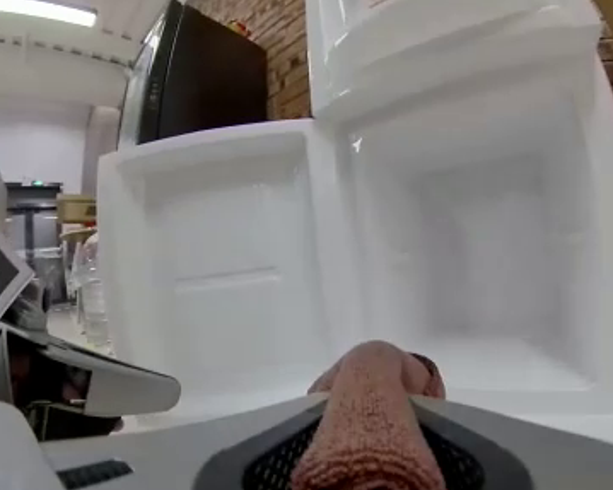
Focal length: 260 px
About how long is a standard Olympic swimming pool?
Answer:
An Olympic swimming pool is 50 metres long.
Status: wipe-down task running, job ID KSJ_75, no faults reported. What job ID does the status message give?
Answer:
The job ID is KSJ_75.
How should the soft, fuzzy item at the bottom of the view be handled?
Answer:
Grip a bunched fold firmly.
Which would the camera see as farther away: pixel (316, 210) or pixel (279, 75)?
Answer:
pixel (279, 75)
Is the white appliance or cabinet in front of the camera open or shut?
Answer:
It is open, with its white interior showing.
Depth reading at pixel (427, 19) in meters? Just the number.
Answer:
0.171
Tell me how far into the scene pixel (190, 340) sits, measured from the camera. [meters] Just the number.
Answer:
0.319
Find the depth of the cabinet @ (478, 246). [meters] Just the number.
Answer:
0.329
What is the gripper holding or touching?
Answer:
It is holding a pinkish-brown cloth.
